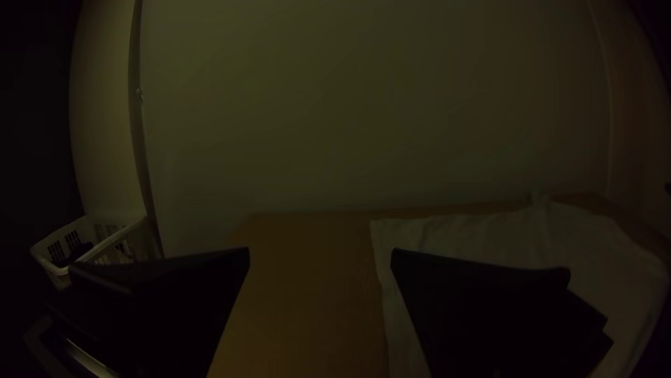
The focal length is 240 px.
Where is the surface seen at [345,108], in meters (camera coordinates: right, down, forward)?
(0.057, -0.188, 0.523)

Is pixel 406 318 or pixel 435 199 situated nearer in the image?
pixel 406 318

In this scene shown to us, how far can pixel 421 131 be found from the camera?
524mm

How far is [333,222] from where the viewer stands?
1.653ft

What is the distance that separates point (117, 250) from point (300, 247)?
621mm

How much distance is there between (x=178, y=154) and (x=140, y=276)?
0.654 metres

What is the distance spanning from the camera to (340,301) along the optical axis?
0.276 metres

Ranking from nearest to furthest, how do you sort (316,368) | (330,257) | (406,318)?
(316,368)
(406,318)
(330,257)

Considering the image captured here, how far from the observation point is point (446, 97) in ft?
1.614

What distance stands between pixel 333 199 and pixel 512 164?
0.526m

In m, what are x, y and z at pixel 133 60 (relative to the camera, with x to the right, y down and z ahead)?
(-0.592, -0.416, 0.503)

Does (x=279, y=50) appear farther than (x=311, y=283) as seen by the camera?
Yes

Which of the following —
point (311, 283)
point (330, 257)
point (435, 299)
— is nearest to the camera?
point (435, 299)

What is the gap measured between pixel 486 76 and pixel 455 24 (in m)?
0.155

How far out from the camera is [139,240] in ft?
2.148

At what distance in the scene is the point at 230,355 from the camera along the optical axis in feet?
0.643

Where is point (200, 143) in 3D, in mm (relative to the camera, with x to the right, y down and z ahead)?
(-315, -126, 571)

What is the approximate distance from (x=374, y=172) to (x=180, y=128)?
521mm

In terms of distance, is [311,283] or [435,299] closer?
[435,299]

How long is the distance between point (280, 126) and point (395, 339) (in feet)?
1.599

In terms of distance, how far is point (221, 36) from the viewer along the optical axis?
48.3 cm

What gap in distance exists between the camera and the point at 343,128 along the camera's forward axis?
0.537m

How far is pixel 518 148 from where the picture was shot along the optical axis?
0.505 m
